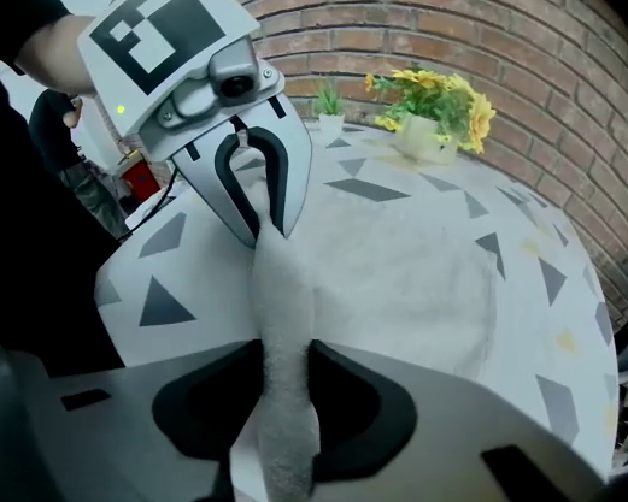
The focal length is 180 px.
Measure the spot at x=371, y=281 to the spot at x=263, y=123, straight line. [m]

0.144m

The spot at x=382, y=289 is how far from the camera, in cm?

14.4cm

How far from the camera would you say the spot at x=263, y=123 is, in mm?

105mm

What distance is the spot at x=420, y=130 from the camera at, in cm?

26.8cm

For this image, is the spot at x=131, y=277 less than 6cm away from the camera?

No

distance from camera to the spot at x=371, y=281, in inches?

5.9in

